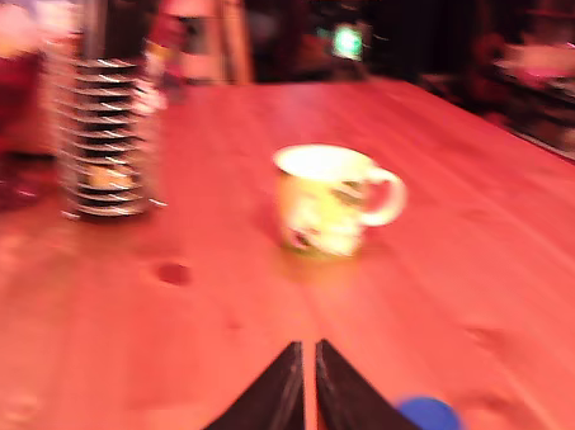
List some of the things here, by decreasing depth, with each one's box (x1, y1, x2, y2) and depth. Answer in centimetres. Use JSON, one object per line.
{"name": "metal wire utensil holder", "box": [47, 55, 152, 217], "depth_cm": 50.4}
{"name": "yellow mug", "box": [274, 145, 406, 256], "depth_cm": 46.8}

